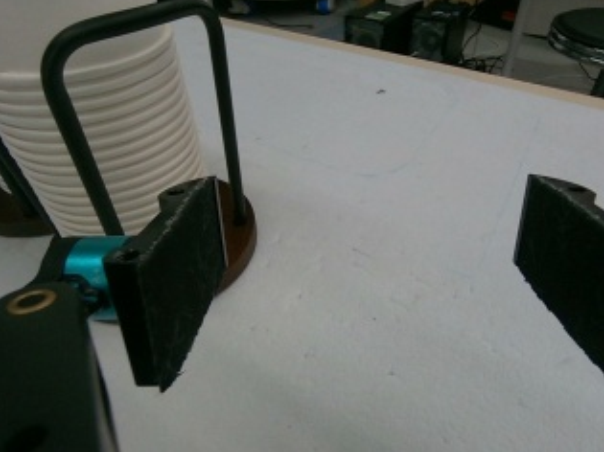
**What is the depth value of point (514, 98), in centimeters? Round it.**
36 centimetres

**Estimate depth: point (154, 73). Report lengths in centimeters. Round it.**
17 centimetres

**what depth is point (484, 175) at
Report lengths in centimeters. Round it.**
28 centimetres

